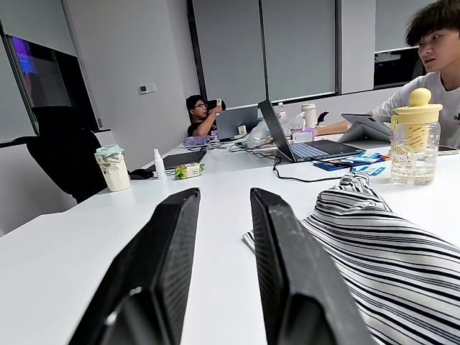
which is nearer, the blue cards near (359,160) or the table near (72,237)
Looks like the table.

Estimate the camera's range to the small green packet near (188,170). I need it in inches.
Close to 29.9 inches.

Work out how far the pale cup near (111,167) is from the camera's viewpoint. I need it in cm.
Somewhere near 68.5 centimetres.

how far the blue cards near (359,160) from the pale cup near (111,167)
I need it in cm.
It comes to 76.6 centimetres.

